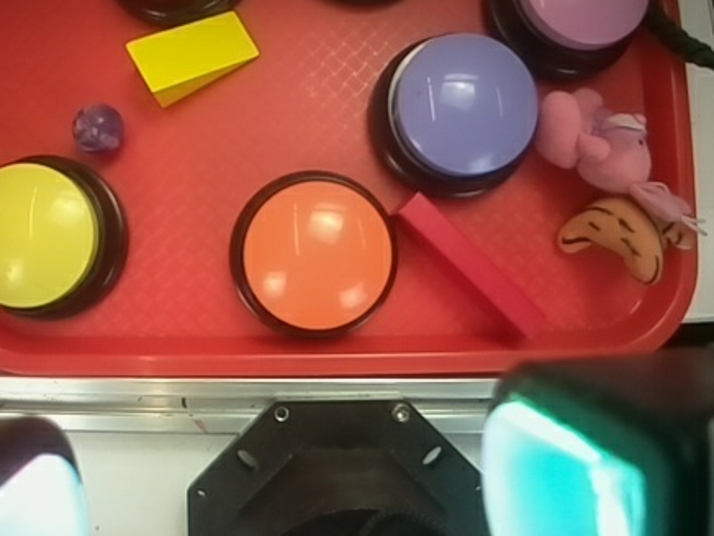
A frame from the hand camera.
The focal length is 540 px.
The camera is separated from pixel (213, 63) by 273 mm.
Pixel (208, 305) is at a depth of 281 mm.
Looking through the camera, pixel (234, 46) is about 280 mm away.
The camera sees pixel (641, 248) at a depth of 276 mm.
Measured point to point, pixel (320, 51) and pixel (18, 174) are 170 mm apart.
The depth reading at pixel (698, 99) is 344 mm.
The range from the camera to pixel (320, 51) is 294 mm.
